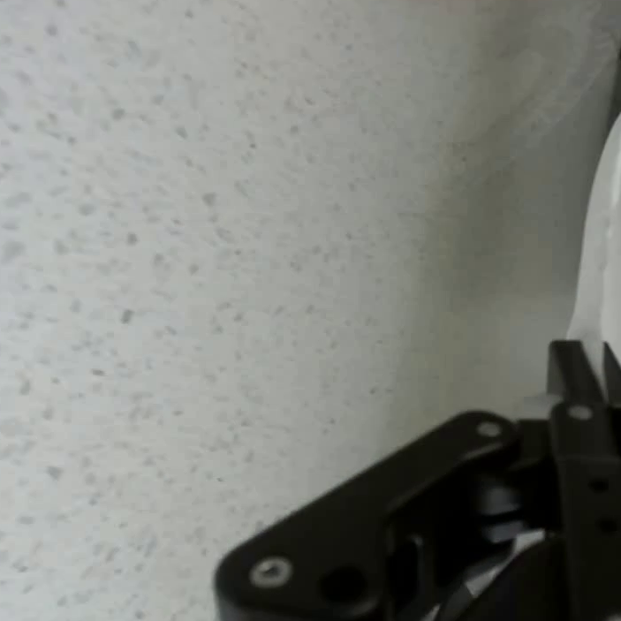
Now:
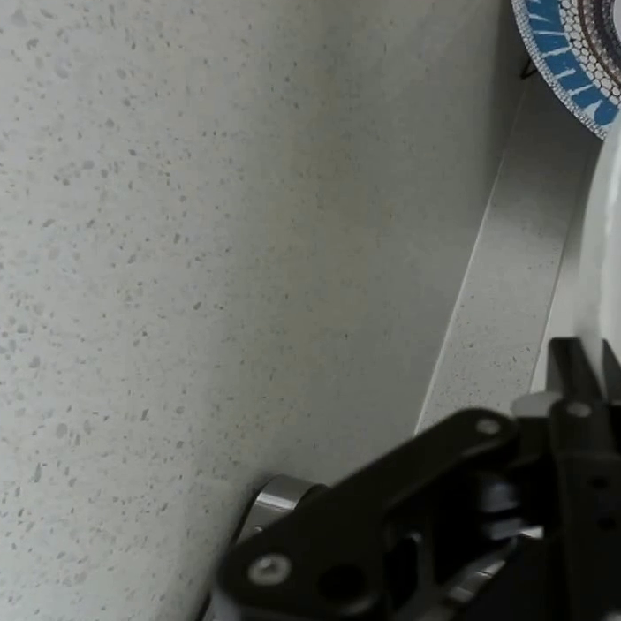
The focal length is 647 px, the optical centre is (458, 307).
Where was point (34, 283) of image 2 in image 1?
[263, 374]
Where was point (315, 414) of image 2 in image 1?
hidden
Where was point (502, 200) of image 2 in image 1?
hidden
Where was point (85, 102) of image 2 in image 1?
[323, 187]
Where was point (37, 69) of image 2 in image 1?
[295, 156]
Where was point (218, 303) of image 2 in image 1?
[389, 387]
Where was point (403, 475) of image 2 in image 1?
on the gripper
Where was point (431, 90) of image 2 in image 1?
[558, 166]
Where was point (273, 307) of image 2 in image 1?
[427, 389]
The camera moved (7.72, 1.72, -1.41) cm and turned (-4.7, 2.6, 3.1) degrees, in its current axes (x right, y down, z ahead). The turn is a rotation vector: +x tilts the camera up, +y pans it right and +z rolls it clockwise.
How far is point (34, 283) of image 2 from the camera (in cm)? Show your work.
Same point in image 1: (263, 374)
Lens distortion: small
Without the rotation = (263, 374) rotated by (4.7, -2.6, -3.1) degrees = (234, 333)
Shift in x = 234 - 34 = 200 px
Pixels from centre = 234 - 458 = -224 px
Depth = (focal length * move right - pixels from centre * move ahead) / shift = (647 * 7.72 - (-224) * (-1.41)) / 200 = (4994.84 - 315.84) / 200 = 4679 / 200 = 23.4 cm
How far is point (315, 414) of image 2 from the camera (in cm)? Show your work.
Same point in image 1: hidden, so can't triangulate
Estimated depth ≈ 45.6 cm
